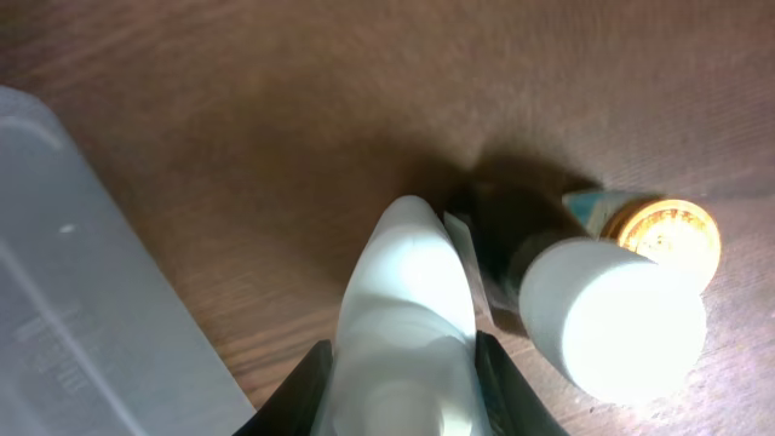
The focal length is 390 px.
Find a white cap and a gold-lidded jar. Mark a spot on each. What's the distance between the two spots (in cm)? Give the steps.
White cap: pixel (612, 310), depth ≈ 7.2 cm
Gold-lidded jar: pixel (666, 229), depth ≈ 13.2 cm
Difference in the image plane ≈ 5.5 cm
Depth difference = 13.2 − 7.2 = 6.0 cm
Straight-line distance = √(difference in the image plane² + depth difference²) = √(5.5² + 6.0²) = 8.1 cm
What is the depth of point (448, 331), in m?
0.084
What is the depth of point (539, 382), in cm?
19.4
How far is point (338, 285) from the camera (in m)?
0.185
